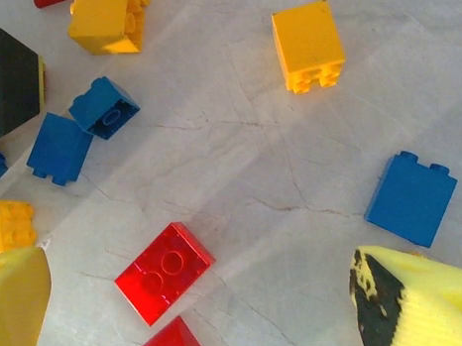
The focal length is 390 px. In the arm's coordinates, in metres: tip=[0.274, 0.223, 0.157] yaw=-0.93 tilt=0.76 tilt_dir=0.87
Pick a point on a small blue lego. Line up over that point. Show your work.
Small blue lego: pixel (413, 192)
Going straight down, the gripper lands at: (250, 245)
Error right in the picture ≈ 0.088 m
Error up in the picture ≈ 0.027 m
Picture right, in the arm's axes = (cos(yaw), sin(yaw)) = (cos(-0.93), sin(-0.93)) = (0.598, -0.802)
Picture up, in the arm's axes = (-sin(yaw), cos(yaw)) = (0.802, 0.598)
Move = error right * picture right + error up * picture up = 0.088 * (0.598, -0.802) + 0.027 * (0.802, 0.598) = (0.074, -0.054) m
Goal = tip + move = (0.274, 0.223) + (0.074, -0.054) = (0.348, 0.169) m
Distance to move = sqrt(0.074^2 + (-0.054)^2) = 0.092 m
Lined up before the move (within 0.02 m)? 0.092 >= 0.02, so no
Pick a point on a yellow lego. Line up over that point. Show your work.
Yellow lego: pixel (310, 52)
Going straight down, the gripper lands at: (250, 245)
Error right in the picture ≈ 0.042 m
Error up in the picture ≈ 0.103 m
Picture right, in the arm's axes = (cos(yaw), sin(yaw)) = (cos(-0.93), sin(-0.93)) = (0.598, -0.802)
Picture up, in the arm's axes = (-sin(yaw), cos(yaw)) = (0.802, 0.598)
Move = error right * picture right + error up * picture up = 0.042 * (0.598, -0.802) + 0.103 * (0.802, 0.598) = (0.108, 0.028) m
Goal = tip + move = (0.274, 0.223) + (0.108, 0.028) = (0.382, 0.251) m
Distance to move = sqrt(0.108^2 + 0.028^2) = 0.112 m
Lined up before the move (within 0.02 m)? 0.112 >= 0.02, so no
